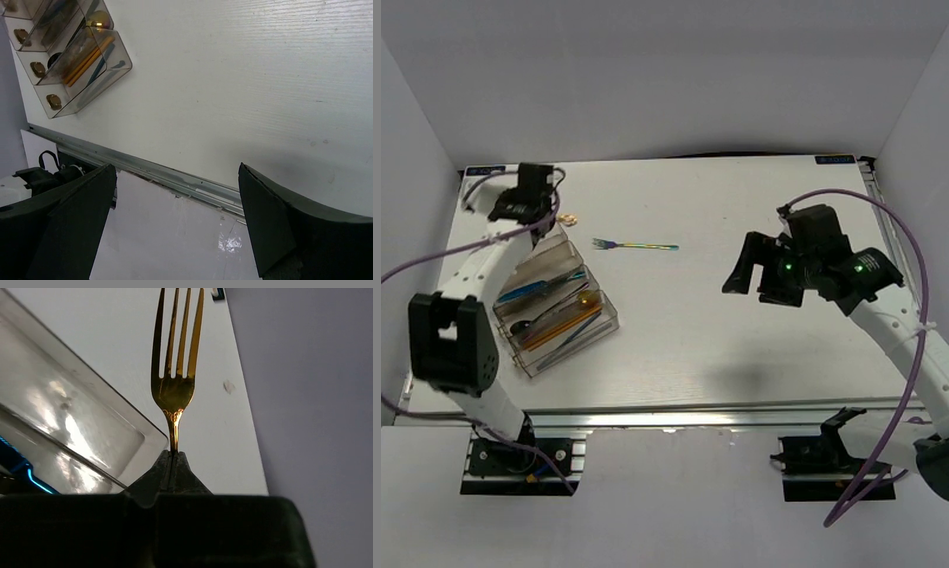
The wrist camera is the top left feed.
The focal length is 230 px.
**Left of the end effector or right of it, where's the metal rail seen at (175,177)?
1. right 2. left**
2

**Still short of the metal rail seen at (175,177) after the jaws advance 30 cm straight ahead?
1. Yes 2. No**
2

